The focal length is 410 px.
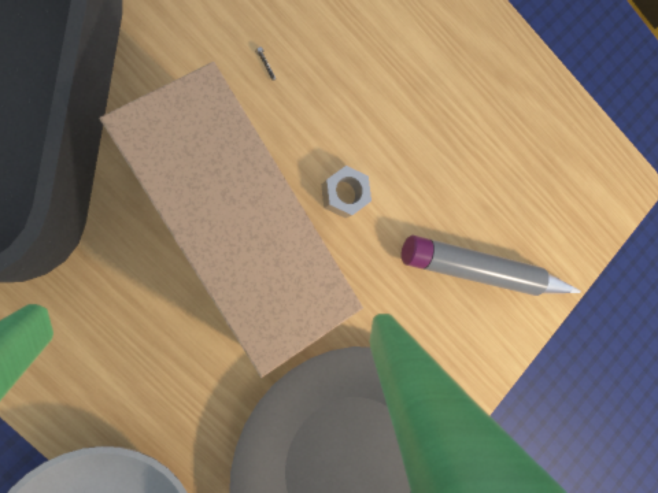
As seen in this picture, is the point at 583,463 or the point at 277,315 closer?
the point at 277,315

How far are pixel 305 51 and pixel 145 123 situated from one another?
0.424 ft

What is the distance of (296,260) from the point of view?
177 mm

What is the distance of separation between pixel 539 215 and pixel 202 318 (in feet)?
0.760

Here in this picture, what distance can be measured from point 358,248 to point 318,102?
0.094 meters

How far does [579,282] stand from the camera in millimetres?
296

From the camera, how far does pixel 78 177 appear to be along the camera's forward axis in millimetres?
192

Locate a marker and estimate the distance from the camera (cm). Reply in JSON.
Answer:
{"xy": [480, 267], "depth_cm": 25.4}

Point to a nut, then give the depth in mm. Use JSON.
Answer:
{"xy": [358, 189], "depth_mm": 249}

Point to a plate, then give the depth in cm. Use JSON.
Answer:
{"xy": [321, 432], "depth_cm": 23.6}

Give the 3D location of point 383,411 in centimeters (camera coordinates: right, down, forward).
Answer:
(3.1, 9.9, 24.7)

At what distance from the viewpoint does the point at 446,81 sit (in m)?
0.279

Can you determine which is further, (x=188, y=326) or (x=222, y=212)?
(x=188, y=326)

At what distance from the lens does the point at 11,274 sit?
169 mm

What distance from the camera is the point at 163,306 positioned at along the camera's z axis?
0.724ft

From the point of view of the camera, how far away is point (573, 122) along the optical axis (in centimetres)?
30.4

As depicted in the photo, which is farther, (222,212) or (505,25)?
(505,25)

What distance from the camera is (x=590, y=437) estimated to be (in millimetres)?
290

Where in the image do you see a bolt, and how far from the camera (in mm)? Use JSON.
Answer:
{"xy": [259, 52], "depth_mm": 242}

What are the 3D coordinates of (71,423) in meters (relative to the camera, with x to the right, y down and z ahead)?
(-0.136, 0.094, 0.204)

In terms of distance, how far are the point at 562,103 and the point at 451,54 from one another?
89mm

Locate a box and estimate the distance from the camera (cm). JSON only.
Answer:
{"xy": [233, 215], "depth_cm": 17.1}
